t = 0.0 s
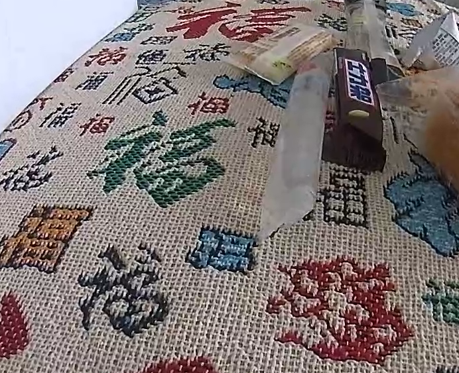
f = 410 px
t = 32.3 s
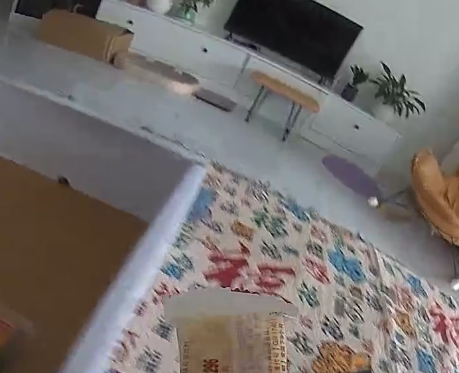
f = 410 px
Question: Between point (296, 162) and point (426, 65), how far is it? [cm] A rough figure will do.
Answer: 134

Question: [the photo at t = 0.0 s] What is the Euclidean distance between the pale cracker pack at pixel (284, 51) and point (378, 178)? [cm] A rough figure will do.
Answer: 11

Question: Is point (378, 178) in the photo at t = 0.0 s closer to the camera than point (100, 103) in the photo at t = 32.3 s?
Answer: Yep

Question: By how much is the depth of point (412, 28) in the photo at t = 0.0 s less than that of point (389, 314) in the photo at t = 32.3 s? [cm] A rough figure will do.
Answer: 19

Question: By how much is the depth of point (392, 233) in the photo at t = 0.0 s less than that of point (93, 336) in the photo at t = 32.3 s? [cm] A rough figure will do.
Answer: 6

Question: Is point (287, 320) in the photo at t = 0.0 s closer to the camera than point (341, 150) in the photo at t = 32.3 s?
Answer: Yep

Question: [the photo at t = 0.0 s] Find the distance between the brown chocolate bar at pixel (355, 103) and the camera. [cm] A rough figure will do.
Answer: 19

